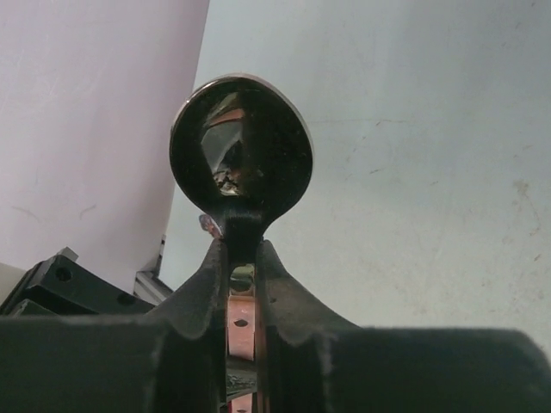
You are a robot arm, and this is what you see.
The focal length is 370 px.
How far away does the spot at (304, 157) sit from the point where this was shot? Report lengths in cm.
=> 11.9 centimeters
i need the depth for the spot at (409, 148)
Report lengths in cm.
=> 35.3 centimeters
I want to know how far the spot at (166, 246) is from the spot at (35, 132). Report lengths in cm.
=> 27.9 centimeters
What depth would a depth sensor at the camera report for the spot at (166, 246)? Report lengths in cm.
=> 65.4 centimeters
